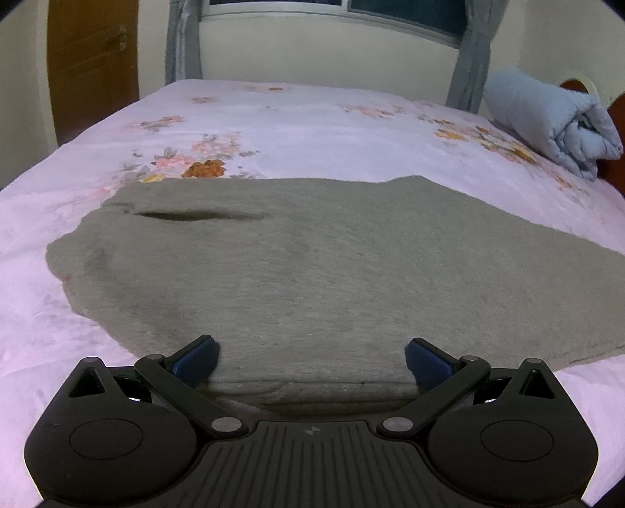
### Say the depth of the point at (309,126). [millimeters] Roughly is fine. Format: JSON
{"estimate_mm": 502}

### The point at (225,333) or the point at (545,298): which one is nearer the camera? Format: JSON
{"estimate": "point at (225,333)"}

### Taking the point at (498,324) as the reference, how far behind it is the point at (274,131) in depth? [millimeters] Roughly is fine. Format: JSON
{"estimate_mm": 292}

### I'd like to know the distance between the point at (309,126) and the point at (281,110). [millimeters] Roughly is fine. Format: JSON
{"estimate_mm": 162}

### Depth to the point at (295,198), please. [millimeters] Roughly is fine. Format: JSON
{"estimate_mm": 260}

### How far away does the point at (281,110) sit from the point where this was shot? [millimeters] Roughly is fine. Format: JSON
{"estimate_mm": 606}

